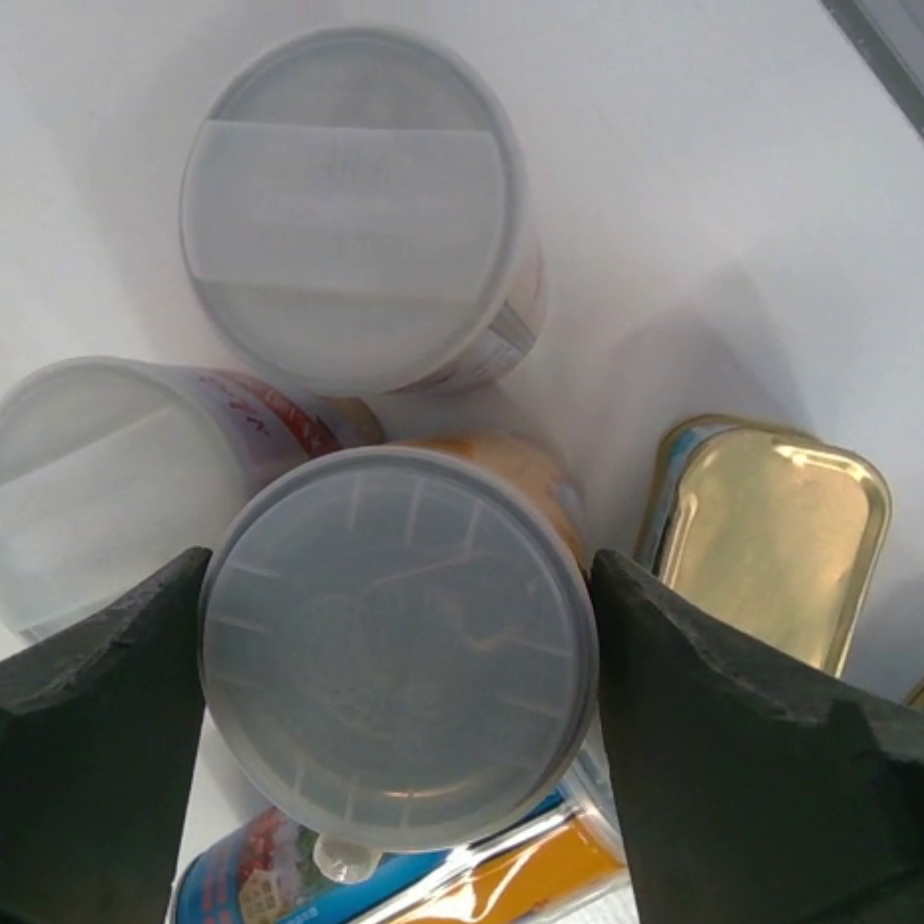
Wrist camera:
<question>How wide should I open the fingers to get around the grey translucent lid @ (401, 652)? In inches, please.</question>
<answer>About 2.5 inches.</answer>
